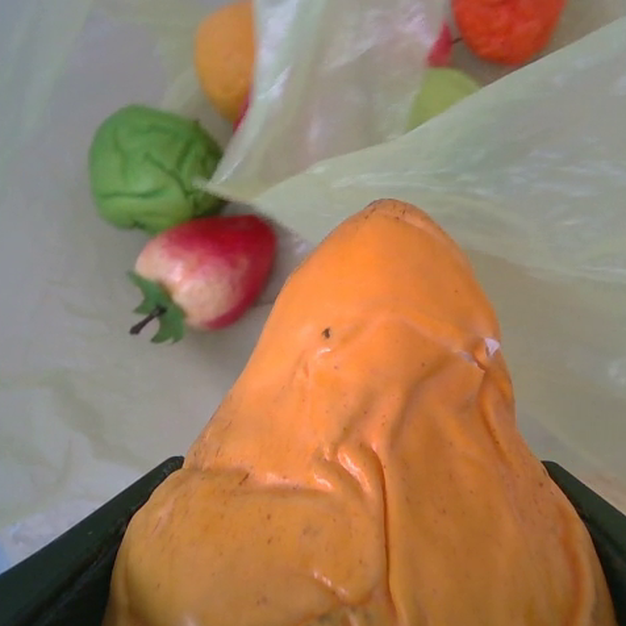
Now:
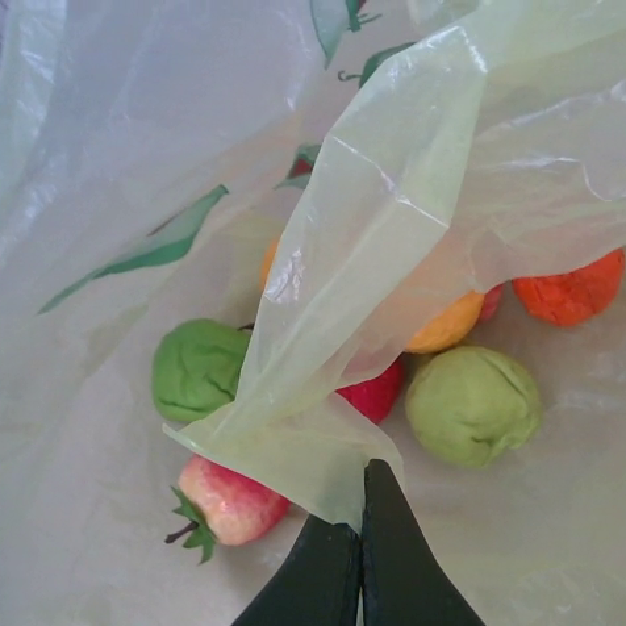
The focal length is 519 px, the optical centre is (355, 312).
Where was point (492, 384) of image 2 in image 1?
[451, 88]
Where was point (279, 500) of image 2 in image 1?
[247, 269]
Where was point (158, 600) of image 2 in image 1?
[137, 414]
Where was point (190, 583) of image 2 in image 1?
[167, 390]
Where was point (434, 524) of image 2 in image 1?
hidden
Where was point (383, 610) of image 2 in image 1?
on the gripper
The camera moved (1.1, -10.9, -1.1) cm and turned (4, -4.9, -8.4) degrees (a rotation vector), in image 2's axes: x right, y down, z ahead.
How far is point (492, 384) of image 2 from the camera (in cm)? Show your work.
Match in image 1: (451, 88)
Lens distortion: small
With the camera's turn undone = (451, 88) rotated by (-4, 4.9, 8.4) degrees = (524, 145)
Parallax in y = 145 - 384 = -239 px
Pixels from centre = 145 - 312 = -167 px
Depth = (focal length * move down - pixels from centre * move ahead) / parallax = (519 * (-10.9) - (-167) * (-1.1)) / (-239) = (-5657.1 - 183.7) / (-239) = -5840.8 / (-239) = 24.4 cm
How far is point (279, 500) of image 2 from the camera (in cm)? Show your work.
Match in image 1: (247, 269)
Lens distortion: small
With the camera's turn undone = (247, 269) rotated by (-4, 4.9, 8.4) degrees = (297, 294)
Parallax in y = 294 - 500 = -206 px
Pixels from centre = 294 - 312 = -18 px
Depth = (focal length * move down - pixels from centre * move ahead) / parallax = (519 * (-10.9) - (-18) * (-1.1)) / (-206) = (-5657.1 - 19.8) / (-206) = -5676.9 / (-206) = 27.6 cm
